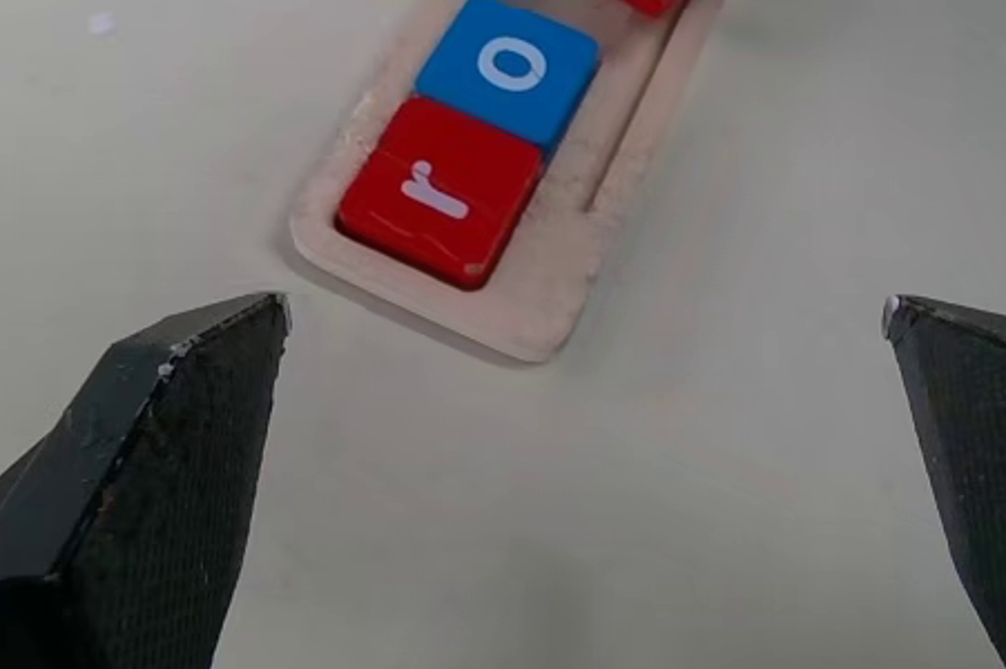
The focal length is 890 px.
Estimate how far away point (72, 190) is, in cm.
17.3
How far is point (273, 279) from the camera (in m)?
0.169
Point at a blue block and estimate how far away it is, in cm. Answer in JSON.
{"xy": [511, 68], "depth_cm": 18.4}
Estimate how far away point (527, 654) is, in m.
0.146
